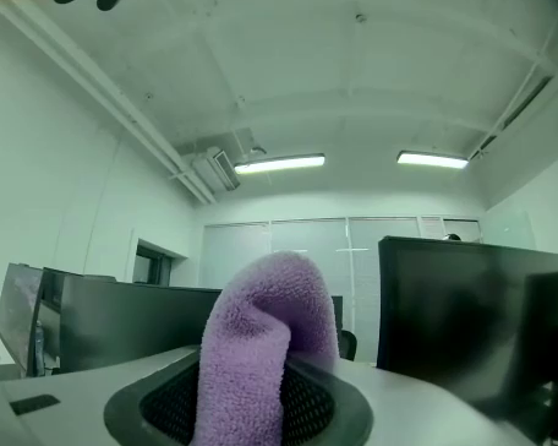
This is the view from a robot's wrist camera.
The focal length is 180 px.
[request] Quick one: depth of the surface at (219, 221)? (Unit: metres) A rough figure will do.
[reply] 3.2
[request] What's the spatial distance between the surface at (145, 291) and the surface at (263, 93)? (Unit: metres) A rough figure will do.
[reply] 2.8
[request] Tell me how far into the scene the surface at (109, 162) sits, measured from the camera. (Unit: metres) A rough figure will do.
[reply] 1.5
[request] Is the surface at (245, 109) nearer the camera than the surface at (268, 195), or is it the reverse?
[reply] surface at (245, 109)
